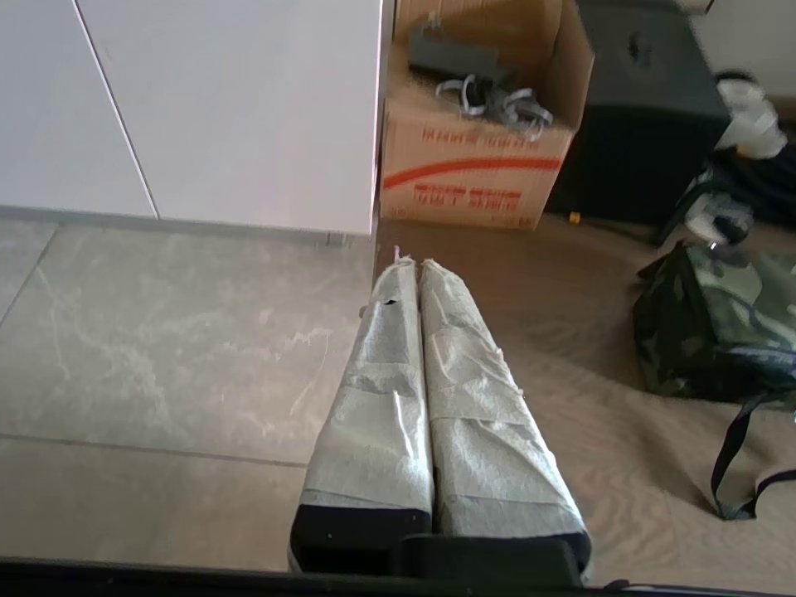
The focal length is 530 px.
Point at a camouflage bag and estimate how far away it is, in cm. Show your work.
Pixel: (760, 324)
Edge pixels: (764, 253), (764, 489)
Apparent size = 489 − 253 = 236 px
True size ≈ 34.1 cm
Depth = focal length × true size ÷ apparent size = 530 × 34.1 ÷ 236 = 76.6 cm
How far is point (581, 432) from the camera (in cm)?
79.4
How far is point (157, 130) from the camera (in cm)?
73.1
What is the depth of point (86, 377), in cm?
81.1
